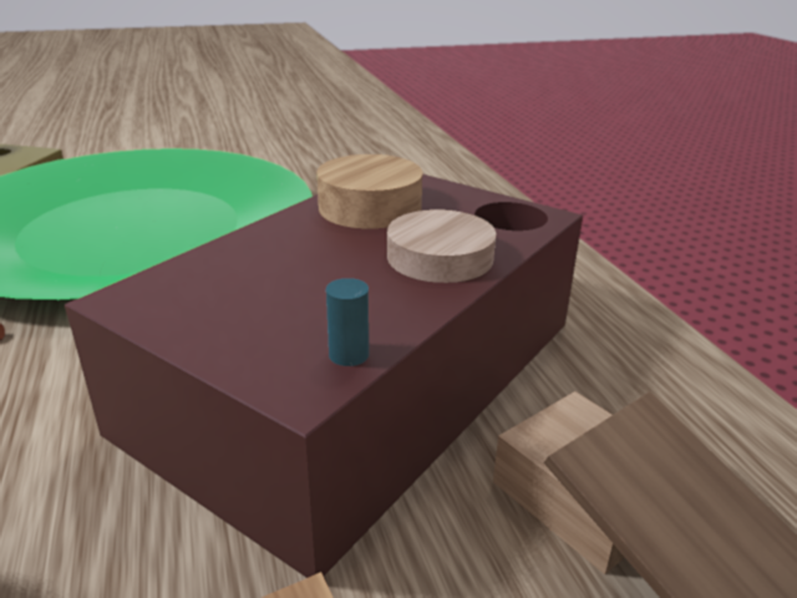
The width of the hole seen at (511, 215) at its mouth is 33mm.
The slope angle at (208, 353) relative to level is 0°.
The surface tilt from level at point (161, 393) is 90°.
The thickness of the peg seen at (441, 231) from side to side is 43mm.
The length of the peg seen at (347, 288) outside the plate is 24mm.
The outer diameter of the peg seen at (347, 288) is 13mm.
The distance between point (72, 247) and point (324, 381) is 271mm.
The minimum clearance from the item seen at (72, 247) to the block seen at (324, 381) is 38mm.
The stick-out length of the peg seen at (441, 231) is 11mm.
